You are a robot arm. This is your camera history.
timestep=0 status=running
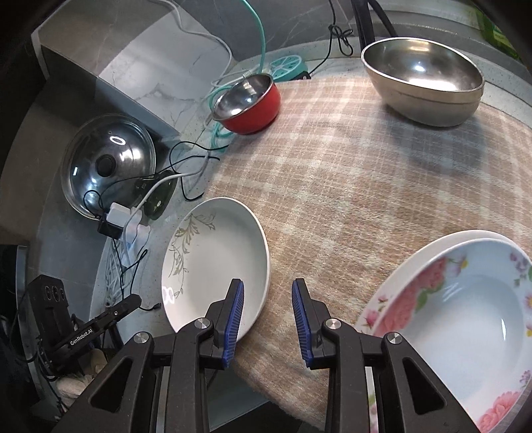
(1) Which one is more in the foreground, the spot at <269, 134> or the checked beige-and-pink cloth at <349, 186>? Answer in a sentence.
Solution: Measured from the camera, the closer of the spot at <269, 134> and the checked beige-and-pink cloth at <349, 186> is the checked beige-and-pink cloth at <349, 186>.
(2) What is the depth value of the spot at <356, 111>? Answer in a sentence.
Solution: The distance from the camera to the spot at <356, 111> is 8.2 inches.
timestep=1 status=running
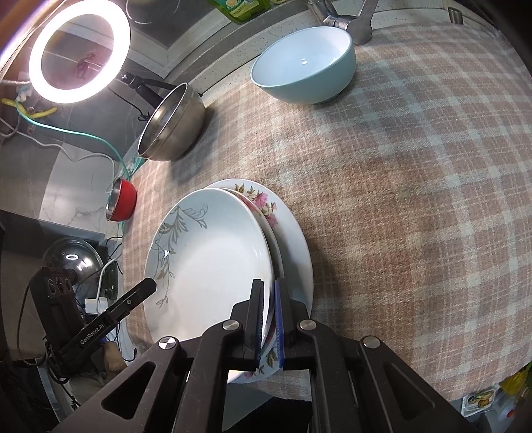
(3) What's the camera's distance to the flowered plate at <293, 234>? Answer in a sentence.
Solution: The flowered plate at <293, 234> sits 5.8 inches from the camera.
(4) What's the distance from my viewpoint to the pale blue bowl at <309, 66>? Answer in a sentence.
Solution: The pale blue bowl at <309, 66> has a depth from the camera of 6.5 inches.
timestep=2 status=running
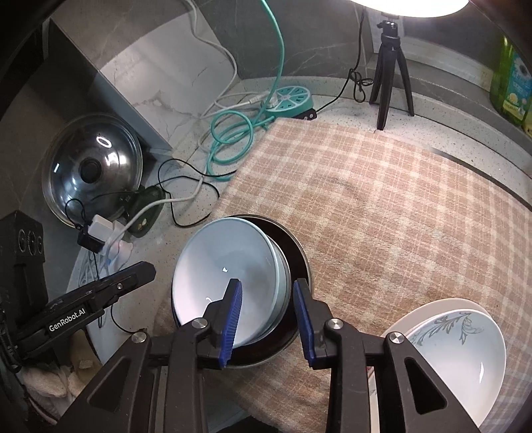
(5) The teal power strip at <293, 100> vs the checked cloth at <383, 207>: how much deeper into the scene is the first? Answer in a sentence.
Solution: The depth offset of the teal power strip at <293, 100> relative to the checked cloth at <383, 207> is 6.1 inches.
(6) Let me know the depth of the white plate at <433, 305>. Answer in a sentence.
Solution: The white plate at <433, 305> has a depth from the camera of 5.5 inches.
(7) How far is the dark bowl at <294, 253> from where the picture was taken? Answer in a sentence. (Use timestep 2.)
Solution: In camera coordinates, the dark bowl at <294, 253> has a depth of 6.6 inches.
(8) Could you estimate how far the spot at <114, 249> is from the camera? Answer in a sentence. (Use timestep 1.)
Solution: From where the picture was taken, the spot at <114, 249> is about 22.4 inches away.
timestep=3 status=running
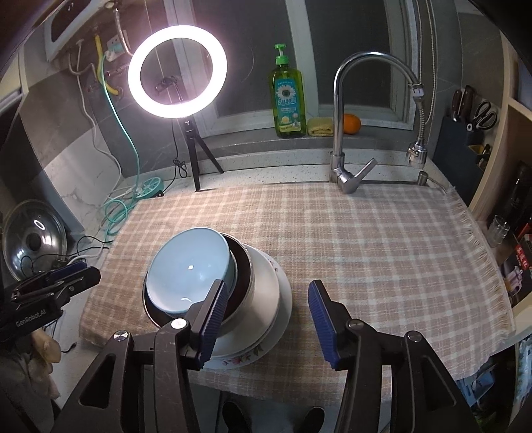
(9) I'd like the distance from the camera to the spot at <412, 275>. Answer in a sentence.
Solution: The camera is separated from the spot at <412, 275> by 11.1 inches.
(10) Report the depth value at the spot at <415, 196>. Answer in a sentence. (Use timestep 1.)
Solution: The camera's distance to the spot at <415, 196> comes out to 4.9 inches.
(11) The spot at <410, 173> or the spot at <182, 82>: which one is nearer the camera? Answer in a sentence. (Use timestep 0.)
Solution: Between the spot at <410, 173> and the spot at <182, 82>, the lens is nearest to the spot at <410, 173>.
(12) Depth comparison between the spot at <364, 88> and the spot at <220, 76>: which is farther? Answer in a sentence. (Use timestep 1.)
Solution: As for the spot at <364, 88> and the spot at <220, 76>, the farther away is the spot at <220, 76>.
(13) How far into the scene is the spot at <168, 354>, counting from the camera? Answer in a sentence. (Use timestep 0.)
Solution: The spot at <168, 354> is at a depth of 2.4 inches.
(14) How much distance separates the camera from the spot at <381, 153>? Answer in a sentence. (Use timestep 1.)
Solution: The spot at <381, 153> is at a depth of 5.7 inches.
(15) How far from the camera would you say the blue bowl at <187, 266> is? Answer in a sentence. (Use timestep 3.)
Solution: From the lens, the blue bowl at <187, 266> is about 9.2 inches away.
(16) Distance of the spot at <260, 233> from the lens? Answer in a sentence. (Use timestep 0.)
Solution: The camera is separated from the spot at <260, 233> by 7.5 inches.
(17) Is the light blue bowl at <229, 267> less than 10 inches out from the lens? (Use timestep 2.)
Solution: yes
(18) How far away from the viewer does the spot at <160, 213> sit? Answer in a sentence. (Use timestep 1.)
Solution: From the lens, the spot at <160, 213> is about 12.7 inches away.
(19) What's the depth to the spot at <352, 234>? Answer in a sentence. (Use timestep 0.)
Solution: The camera's distance to the spot at <352, 234> comes out to 6.9 inches.
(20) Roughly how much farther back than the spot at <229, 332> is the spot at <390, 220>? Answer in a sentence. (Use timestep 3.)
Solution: The extra depth of the spot at <390, 220> over the spot at <229, 332> is 5.6 inches.
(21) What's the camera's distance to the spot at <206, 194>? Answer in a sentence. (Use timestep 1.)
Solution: The camera's distance to the spot at <206, 194> comes out to 6.8 inches.
